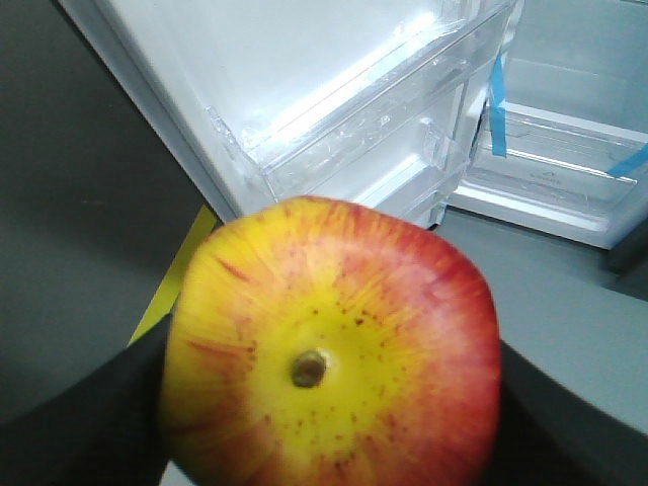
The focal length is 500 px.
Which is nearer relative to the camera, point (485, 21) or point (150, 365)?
point (150, 365)

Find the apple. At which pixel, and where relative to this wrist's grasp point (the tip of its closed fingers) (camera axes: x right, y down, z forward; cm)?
[334,345], offset (0.1, -0.9, -3.5)

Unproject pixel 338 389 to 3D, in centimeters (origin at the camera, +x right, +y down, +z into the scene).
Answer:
(0.2, 2.8, 8.6)

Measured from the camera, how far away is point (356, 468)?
0.264 ft

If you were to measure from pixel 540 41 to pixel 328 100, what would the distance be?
2.747ft

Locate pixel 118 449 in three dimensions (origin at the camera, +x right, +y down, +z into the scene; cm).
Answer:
(-2.7, 2.9, 6.5)

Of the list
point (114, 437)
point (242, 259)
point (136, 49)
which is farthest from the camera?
point (136, 49)

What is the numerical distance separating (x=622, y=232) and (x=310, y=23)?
33.78 inches

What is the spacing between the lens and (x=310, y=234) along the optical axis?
93 millimetres

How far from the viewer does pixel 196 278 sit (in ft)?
0.29

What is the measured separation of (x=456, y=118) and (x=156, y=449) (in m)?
0.74

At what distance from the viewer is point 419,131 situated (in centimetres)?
71.8

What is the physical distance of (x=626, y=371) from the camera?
1.02 metres

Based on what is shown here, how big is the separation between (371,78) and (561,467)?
0.49 meters

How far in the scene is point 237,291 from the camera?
3.41 inches

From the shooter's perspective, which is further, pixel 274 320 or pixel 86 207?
pixel 86 207

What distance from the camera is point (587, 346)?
1.04 meters

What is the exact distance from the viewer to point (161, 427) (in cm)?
7.1
